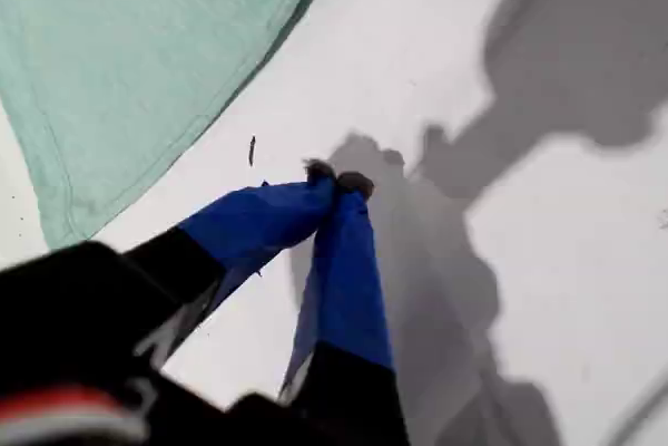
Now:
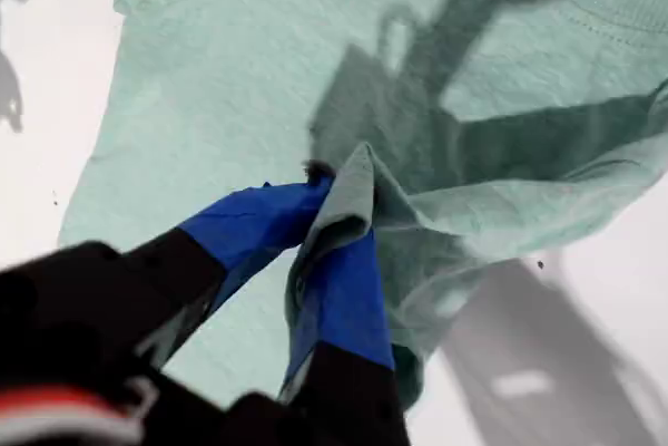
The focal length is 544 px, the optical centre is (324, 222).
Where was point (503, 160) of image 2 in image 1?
out of view
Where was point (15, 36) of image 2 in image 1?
out of view
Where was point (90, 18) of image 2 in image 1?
out of view
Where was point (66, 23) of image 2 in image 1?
out of view
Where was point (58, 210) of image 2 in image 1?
out of view
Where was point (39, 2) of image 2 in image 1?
out of view
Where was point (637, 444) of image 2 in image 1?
[509, 61]
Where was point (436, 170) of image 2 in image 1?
out of view
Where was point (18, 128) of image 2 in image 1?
out of view
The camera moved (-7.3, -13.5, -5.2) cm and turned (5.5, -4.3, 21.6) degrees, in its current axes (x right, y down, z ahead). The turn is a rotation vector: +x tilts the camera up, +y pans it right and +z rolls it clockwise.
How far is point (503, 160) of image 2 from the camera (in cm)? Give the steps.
In image 1: out of view, so can't triangulate
Depth ≈ 19.7 cm
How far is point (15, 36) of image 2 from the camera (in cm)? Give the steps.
In image 1: out of view, so can't triangulate
Depth ≈ 35.3 cm
